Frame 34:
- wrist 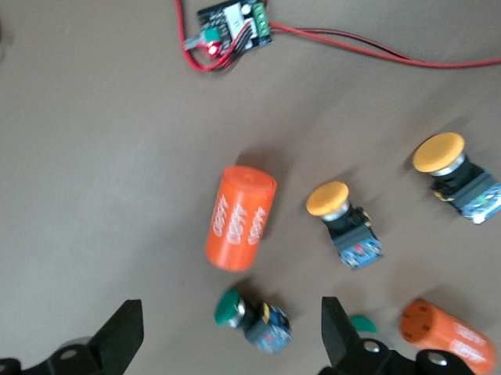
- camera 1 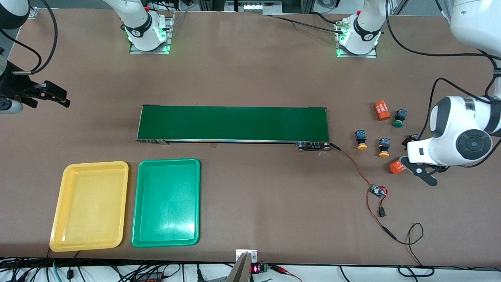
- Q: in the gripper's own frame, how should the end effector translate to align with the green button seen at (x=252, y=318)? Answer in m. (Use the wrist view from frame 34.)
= 0.010 right, 0.084 down
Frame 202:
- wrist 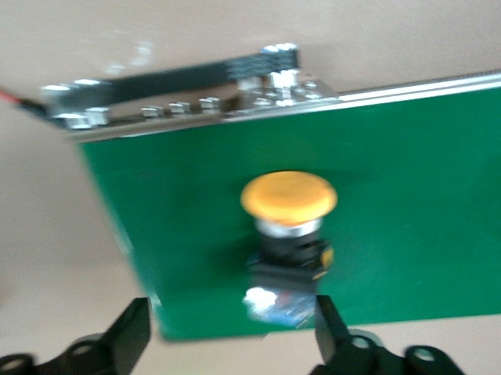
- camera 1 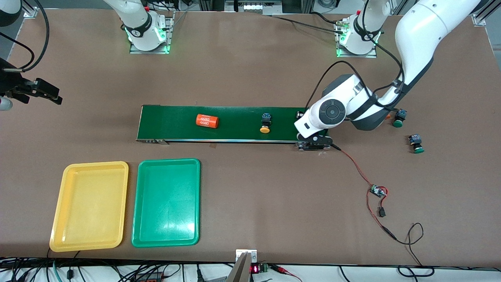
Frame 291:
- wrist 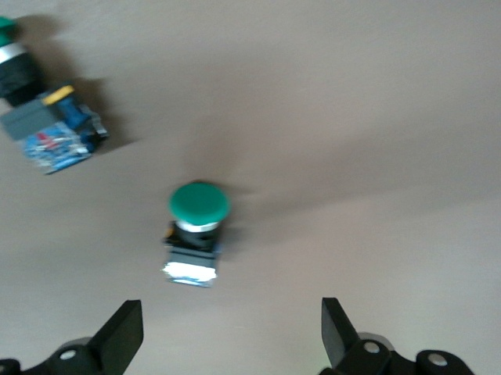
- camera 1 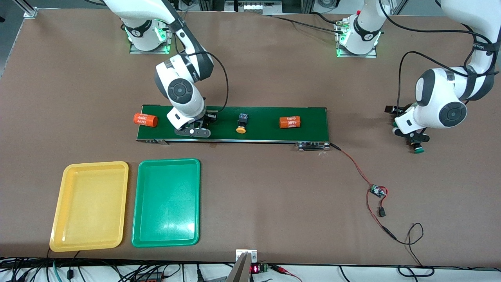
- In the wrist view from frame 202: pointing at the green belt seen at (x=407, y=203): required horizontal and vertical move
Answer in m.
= 0.093 right, 0.056 up
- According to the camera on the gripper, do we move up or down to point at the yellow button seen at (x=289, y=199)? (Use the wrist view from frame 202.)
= up
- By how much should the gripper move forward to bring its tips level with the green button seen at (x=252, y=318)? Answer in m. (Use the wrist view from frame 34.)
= 0.142
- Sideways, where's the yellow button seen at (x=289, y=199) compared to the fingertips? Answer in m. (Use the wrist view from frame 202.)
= 0.028 right
